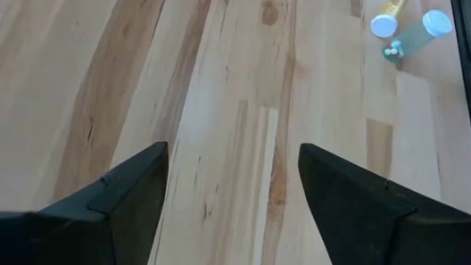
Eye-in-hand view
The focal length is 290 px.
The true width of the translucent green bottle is 25 mm.
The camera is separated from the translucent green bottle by 277 mm.
